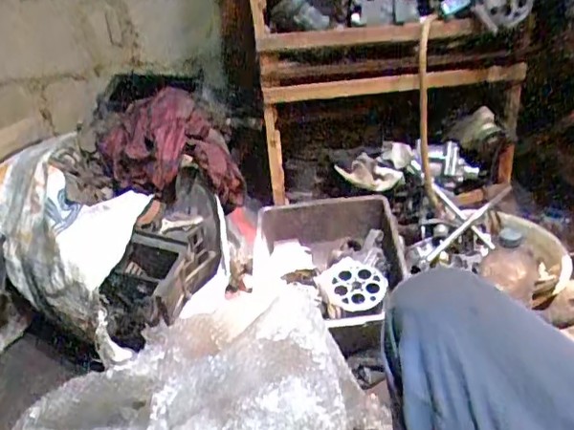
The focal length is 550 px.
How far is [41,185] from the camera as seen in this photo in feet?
3.705

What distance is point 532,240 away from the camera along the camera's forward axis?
1343 millimetres

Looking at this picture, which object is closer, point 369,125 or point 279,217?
point 279,217

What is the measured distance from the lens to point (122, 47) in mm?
1520

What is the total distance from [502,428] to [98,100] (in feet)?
4.440

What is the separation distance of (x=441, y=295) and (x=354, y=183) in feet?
2.655

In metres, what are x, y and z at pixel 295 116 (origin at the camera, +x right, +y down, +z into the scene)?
(0.021, -0.250, 1.396)

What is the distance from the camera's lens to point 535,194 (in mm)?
1409

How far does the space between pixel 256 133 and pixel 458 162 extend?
0.511m

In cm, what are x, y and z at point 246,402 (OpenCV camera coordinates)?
(-5.5, 25.3, 74.4)

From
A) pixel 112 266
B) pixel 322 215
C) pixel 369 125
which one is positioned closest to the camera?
pixel 112 266

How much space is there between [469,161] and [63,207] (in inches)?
37.57

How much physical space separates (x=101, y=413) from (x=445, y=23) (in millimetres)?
1023

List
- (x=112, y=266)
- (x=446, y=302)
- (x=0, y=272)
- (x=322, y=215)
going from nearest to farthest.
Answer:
(x=446, y=302)
(x=112, y=266)
(x=0, y=272)
(x=322, y=215)

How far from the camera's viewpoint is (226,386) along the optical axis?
74.9 cm

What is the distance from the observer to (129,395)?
0.965 metres

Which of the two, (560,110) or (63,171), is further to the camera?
(560,110)

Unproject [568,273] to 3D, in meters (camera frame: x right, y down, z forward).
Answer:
(0.613, 0.128, 1.202)

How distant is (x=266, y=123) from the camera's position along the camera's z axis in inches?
50.80

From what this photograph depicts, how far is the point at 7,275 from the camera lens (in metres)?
1.146

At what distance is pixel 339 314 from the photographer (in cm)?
107.3

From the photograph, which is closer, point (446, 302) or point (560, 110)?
point (446, 302)

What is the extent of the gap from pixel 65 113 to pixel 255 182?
0.593m
